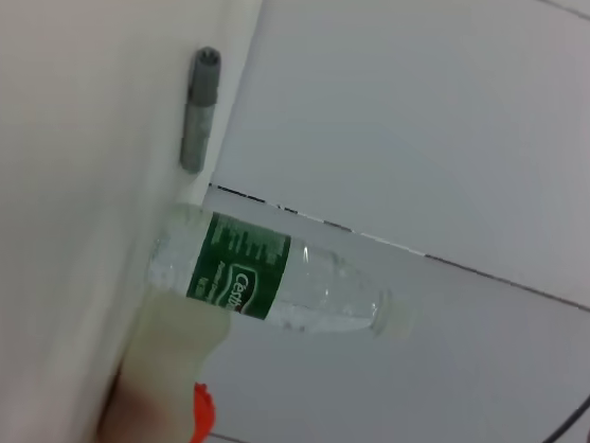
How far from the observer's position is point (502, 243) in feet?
3.180

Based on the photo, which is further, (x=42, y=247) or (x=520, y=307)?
(x=520, y=307)

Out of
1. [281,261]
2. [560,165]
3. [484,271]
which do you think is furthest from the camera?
[484,271]

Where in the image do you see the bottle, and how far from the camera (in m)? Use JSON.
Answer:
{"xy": [276, 281], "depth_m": 0.400}

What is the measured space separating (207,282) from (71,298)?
0.190 m

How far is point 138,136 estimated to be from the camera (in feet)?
0.754

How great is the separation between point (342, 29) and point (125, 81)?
66.3 cm

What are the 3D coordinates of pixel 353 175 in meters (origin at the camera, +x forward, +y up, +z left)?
(0.928, 0.067, -0.085)

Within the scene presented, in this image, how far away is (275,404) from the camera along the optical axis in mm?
706

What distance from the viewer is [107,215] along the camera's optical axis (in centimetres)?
22.1

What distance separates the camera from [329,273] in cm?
41.3

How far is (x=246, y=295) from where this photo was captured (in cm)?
40.2

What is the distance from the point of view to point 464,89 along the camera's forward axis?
32.82 inches

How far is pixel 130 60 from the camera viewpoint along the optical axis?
0.181 m

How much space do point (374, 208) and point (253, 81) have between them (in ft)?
0.858

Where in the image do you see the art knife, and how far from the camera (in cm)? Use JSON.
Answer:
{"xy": [198, 105], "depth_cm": 31.7}

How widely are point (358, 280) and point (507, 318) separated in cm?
59.8

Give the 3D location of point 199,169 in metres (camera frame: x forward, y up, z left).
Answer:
(0.390, 0.032, 0.058)

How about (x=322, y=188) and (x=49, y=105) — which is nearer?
(x=49, y=105)
